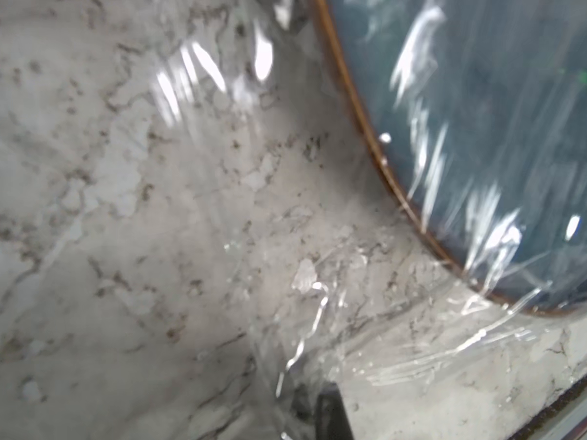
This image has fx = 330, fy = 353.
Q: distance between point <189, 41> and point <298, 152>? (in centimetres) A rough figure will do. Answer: 4 cm.
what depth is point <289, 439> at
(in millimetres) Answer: 74 mm.
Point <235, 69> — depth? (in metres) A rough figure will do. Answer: 0.08 m.
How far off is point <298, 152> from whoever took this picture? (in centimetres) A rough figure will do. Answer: 9 cm.
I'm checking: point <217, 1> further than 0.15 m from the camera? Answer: Nope.
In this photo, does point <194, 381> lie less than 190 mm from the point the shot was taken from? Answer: Yep.
